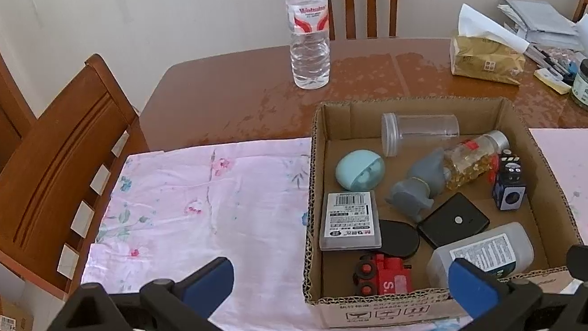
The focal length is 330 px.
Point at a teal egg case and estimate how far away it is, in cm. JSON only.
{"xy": [360, 171], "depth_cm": 36.2}
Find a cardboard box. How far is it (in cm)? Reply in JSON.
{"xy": [556, 190], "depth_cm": 28.9}
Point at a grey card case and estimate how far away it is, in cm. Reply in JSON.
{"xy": [351, 220], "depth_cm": 31.1}
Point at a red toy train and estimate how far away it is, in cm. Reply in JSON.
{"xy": [385, 275], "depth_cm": 28.0}
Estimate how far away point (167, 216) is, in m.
0.374
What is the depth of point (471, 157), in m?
0.347
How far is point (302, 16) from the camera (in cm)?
43.4
